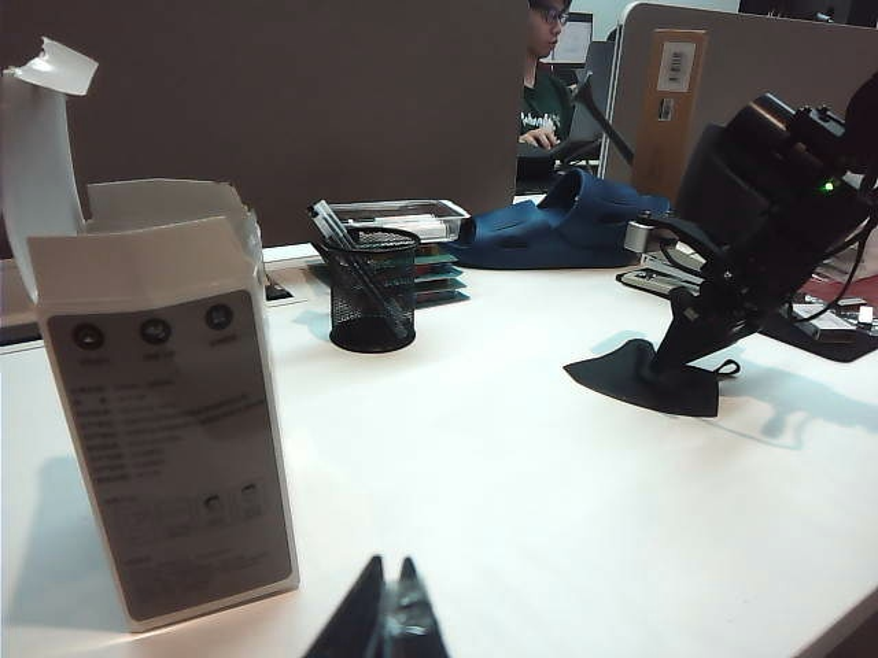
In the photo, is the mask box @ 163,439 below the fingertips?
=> nope
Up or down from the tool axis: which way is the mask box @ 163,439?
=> down
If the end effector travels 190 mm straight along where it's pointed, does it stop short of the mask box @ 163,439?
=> nope
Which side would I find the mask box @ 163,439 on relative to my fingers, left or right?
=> left
